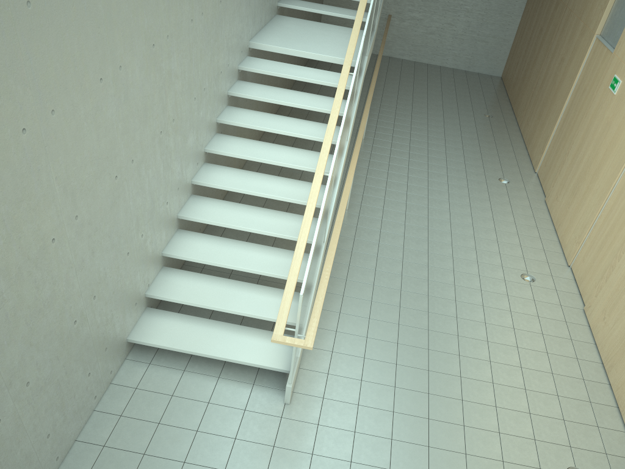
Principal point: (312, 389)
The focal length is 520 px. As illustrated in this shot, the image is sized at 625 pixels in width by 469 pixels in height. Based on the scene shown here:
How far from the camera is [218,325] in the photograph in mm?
4960

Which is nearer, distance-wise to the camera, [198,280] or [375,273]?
[198,280]

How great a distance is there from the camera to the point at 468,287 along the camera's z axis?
6239 millimetres

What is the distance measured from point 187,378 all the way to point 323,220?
1870mm

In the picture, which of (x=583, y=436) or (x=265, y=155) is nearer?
(x=583, y=436)

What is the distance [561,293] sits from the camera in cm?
641

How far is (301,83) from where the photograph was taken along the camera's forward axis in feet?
35.5

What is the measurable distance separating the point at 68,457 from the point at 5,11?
2.78 meters

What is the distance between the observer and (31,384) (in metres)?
3.31

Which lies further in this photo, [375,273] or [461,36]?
[461,36]

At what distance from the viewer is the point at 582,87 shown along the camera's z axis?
768 cm

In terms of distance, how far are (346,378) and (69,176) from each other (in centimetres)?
277

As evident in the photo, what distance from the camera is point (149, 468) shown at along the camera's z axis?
3.98 metres

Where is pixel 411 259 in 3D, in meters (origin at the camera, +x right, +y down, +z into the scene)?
(1.24, -1.63, 6.52)

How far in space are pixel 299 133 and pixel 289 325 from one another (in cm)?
242

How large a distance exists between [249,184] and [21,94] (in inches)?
125

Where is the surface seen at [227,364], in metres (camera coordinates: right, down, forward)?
(-0.79, -0.23, 4.85)

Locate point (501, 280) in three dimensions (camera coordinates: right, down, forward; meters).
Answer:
(2.35, -1.36, 6.44)

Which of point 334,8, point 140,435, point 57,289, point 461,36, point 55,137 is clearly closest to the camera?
point 55,137

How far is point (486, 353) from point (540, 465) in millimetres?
1405

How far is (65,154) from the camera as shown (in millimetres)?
3179

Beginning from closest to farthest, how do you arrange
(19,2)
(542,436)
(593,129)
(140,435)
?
(19,2)
(140,435)
(542,436)
(593,129)

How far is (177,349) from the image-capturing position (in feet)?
15.3
